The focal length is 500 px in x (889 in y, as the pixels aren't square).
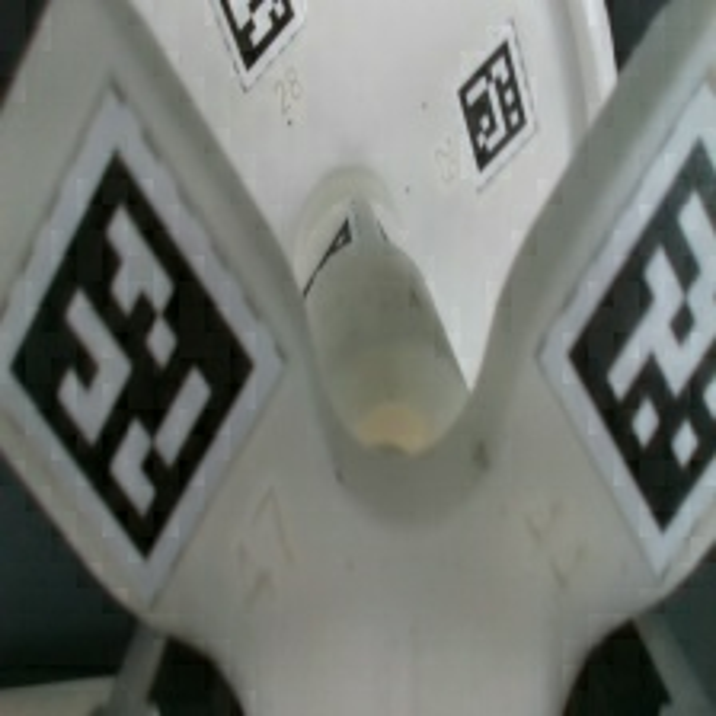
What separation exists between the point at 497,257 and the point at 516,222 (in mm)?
10

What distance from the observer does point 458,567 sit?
0.218 feet

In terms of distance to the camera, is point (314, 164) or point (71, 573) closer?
point (314, 164)

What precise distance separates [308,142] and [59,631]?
15.6 centimetres

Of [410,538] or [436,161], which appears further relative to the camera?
[436,161]

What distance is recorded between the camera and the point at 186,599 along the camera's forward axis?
6.4 centimetres

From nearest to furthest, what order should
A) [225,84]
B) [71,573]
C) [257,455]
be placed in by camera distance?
[257,455] < [225,84] < [71,573]

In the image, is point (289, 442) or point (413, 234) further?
point (413, 234)

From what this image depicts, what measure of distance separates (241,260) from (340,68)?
0.131 metres

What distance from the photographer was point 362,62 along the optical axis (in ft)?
0.580

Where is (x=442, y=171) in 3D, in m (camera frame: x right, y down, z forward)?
(0.030, -0.038, 0.188)

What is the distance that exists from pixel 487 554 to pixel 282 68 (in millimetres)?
136

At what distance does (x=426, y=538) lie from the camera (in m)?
0.066

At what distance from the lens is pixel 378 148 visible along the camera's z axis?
0.184 metres

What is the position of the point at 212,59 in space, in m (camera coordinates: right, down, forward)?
(-0.051, -0.055, 0.170)

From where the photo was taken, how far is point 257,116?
0.176 m

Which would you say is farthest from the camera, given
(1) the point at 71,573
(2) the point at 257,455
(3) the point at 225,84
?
(1) the point at 71,573

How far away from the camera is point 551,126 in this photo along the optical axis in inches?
7.37

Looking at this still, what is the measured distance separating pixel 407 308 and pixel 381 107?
0.082 m

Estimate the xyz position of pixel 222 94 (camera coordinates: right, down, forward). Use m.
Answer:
(-0.048, -0.049, 0.173)

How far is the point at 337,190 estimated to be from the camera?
175 millimetres

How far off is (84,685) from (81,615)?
17 mm

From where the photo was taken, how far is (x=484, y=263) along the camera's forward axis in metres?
0.196
